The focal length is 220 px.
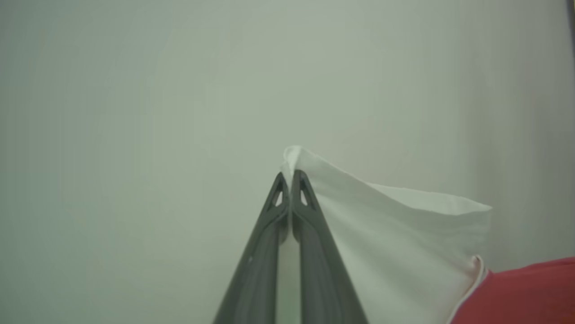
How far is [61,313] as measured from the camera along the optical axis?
0.718ft
